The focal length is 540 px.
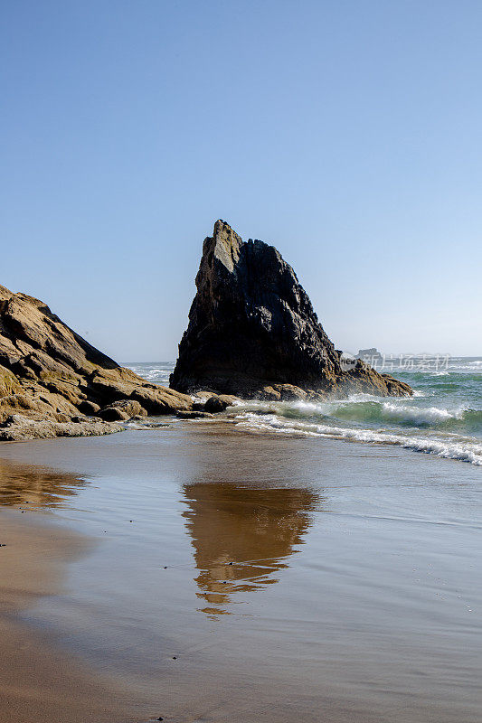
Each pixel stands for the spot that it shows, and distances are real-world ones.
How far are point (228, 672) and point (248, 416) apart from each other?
17.9m

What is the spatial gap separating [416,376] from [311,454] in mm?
39559

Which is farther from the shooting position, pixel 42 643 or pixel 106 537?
pixel 106 537

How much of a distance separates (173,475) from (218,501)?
1989 mm

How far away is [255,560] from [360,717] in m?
2.08

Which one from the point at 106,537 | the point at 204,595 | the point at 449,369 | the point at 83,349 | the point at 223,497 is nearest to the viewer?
the point at 204,595

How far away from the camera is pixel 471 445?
1162 centimetres

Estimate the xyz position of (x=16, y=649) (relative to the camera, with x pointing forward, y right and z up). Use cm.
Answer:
(250, -105, -134)

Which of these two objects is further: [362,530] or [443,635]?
[362,530]

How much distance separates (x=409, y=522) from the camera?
210 inches

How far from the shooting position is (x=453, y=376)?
45219mm

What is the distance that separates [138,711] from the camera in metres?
2.07

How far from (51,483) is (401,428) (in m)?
12.0

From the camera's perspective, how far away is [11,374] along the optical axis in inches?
695

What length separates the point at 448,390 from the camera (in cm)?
3120

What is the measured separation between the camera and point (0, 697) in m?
2.11

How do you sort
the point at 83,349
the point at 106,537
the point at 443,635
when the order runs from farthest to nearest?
1. the point at 83,349
2. the point at 106,537
3. the point at 443,635

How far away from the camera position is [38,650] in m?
2.50

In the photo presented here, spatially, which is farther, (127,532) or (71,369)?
(71,369)

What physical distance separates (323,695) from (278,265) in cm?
2920

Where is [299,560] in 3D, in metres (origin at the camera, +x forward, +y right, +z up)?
(4.07, 0.45, -1.51)

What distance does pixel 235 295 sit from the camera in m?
29.1

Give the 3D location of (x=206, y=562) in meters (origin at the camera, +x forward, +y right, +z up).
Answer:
(4.00, -0.26, -1.50)
